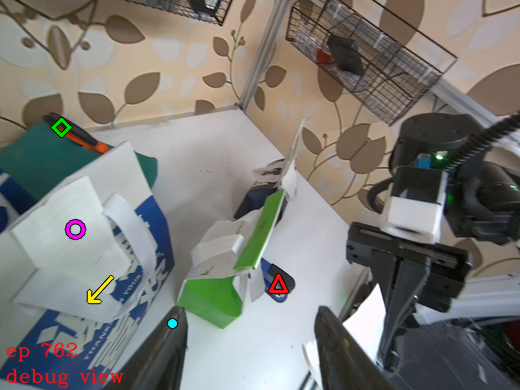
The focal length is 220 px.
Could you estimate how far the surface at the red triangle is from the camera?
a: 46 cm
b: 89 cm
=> a: 46 cm
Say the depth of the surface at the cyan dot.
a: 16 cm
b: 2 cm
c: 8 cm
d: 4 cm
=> c: 8 cm
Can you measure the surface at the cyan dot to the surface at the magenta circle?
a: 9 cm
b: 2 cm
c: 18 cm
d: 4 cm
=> c: 18 cm
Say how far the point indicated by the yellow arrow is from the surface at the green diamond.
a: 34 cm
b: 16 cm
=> a: 34 cm
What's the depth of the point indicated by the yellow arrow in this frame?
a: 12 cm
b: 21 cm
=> b: 21 cm
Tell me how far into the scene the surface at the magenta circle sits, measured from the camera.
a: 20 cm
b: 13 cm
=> a: 20 cm
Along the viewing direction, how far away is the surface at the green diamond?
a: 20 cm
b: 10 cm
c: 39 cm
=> c: 39 cm
